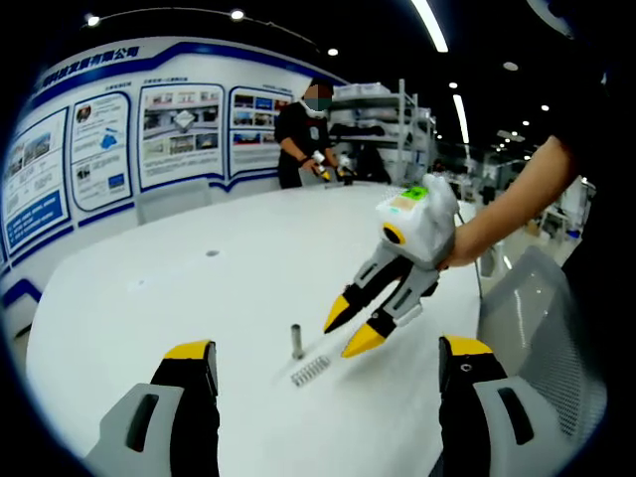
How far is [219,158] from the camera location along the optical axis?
194.5 cm

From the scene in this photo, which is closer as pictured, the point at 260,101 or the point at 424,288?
the point at 424,288

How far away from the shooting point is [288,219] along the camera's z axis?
30.56 inches

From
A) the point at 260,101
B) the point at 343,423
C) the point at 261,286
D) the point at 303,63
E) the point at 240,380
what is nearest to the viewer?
the point at 343,423

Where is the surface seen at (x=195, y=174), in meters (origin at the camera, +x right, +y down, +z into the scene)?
(-1.318, -0.706, 1.787)

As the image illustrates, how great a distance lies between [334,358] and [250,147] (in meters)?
2.492

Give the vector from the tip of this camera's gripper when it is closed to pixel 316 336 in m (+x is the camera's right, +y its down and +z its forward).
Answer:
(-0.014, 0.075, 0.168)

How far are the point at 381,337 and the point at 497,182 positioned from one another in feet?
18.761

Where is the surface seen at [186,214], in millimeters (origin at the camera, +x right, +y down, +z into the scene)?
(-659, -140, 849)

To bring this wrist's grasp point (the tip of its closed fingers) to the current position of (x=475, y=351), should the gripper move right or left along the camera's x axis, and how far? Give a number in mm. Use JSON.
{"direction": "right", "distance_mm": 70}

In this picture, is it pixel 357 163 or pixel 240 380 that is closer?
pixel 240 380

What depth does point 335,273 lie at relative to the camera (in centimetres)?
44.0

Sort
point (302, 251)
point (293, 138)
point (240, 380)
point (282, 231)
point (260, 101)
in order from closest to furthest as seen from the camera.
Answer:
point (240, 380), point (302, 251), point (282, 231), point (293, 138), point (260, 101)

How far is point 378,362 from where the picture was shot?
0.240 m

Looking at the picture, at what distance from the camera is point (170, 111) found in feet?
4.305

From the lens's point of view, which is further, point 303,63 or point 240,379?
point 303,63

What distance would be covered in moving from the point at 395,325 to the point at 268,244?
0.436 metres

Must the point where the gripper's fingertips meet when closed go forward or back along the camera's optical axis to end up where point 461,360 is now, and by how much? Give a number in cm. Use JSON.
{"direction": "back", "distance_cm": 4.6}

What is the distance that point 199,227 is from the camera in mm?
683

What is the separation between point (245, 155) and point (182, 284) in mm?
2223

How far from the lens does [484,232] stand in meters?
0.197

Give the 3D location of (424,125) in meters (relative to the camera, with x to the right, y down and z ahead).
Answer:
(1.693, -1.979, 2.854)

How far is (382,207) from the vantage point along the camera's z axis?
0.638 feet

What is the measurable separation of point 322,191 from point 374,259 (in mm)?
1148

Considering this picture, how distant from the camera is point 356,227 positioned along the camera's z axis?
2.349 ft

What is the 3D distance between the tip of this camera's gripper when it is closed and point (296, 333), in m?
0.123

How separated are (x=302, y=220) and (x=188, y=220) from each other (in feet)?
1.645
